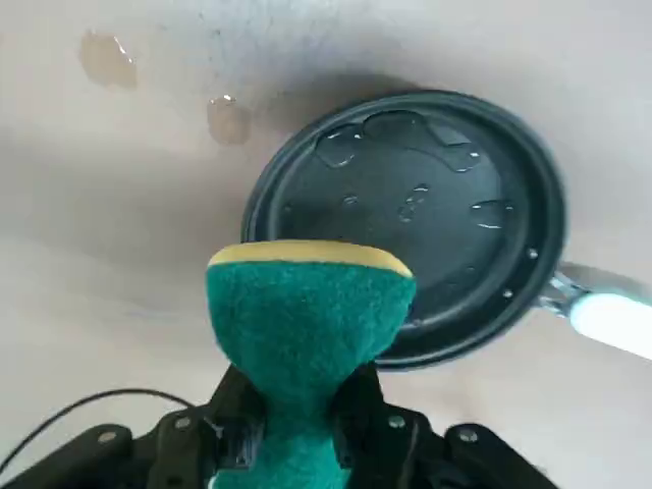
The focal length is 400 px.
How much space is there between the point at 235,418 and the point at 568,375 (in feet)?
0.889

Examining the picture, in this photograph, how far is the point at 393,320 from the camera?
12.6 cm

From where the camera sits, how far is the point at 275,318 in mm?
119

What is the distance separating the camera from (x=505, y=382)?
28.7 centimetres

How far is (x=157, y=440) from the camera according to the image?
0.310ft

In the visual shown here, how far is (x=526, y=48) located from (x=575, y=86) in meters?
0.031

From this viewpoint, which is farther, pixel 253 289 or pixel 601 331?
pixel 601 331

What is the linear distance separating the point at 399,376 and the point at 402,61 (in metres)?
0.208

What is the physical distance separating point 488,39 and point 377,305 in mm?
135

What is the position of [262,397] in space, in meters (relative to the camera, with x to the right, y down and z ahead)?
(-0.021, 0.046, 0.122)

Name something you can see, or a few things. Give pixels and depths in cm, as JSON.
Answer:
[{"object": "black pan", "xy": [409, 219], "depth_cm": 21.8}, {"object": "sponge", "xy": [309, 327], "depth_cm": 12.0}]

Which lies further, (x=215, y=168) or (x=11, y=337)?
(x=11, y=337)

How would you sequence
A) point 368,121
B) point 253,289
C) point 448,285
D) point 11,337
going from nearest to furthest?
point 253,289 < point 368,121 < point 448,285 < point 11,337

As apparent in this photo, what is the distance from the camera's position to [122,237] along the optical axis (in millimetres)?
228

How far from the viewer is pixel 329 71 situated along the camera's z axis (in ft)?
0.598

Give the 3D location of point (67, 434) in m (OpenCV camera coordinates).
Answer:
(-0.217, 0.154, 0.324)

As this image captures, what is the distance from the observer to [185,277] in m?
0.242

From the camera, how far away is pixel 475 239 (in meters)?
0.224
